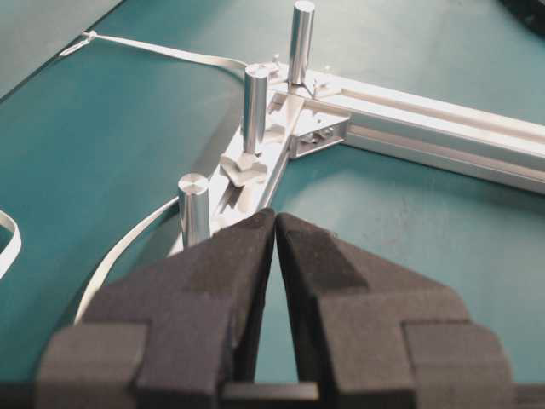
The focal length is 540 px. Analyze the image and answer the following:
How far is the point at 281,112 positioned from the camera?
0.319m

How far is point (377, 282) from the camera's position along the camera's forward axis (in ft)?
0.325

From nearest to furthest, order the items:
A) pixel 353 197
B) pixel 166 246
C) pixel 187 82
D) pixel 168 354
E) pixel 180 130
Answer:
pixel 168 354 → pixel 166 246 → pixel 353 197 → pixel 180 130 → pixel 187 82

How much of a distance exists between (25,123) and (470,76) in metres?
0.322

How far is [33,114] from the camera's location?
1.156 feet

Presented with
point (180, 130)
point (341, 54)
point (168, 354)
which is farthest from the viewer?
point (341, 54)

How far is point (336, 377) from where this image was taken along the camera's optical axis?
87mm

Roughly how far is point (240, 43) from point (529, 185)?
0.233 meters

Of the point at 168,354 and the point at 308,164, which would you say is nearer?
the point at 168,354

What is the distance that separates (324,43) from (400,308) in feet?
1.230

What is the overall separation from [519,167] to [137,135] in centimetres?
23.8

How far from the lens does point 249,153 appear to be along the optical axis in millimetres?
289

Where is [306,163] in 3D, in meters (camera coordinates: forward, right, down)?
(0.337, 0.027, -0.024)

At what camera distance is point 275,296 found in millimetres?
271

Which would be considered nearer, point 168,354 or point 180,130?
point 168,354

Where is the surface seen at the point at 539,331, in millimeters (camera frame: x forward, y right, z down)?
(266, 137, 64)

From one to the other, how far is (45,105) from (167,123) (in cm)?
8.4

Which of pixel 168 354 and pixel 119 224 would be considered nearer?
pixel 168 354

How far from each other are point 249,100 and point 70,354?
7.98 inches

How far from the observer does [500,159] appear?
1.080ft

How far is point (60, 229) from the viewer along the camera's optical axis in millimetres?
290

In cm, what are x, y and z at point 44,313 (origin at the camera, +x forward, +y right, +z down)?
(25.5, -10.3, 5.3)

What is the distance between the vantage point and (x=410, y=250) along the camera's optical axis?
29.6 cm
